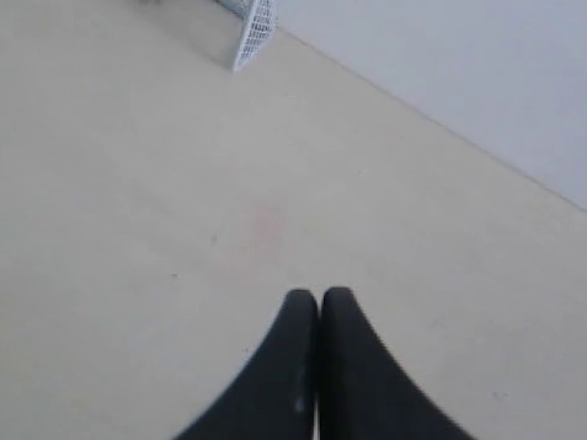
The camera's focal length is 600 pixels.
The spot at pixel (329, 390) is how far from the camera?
I'd estimate 9.5 cm.

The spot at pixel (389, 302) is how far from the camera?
I'd estimate 58.2 cm.

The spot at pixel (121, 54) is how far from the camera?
I'd estimate 64.1 cm.

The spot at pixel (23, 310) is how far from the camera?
I'd estimate 48.2 cm.

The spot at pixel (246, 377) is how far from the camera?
I'd estimate 8.6 cm.

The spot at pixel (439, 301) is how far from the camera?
I'd estimate 59.9 cm.

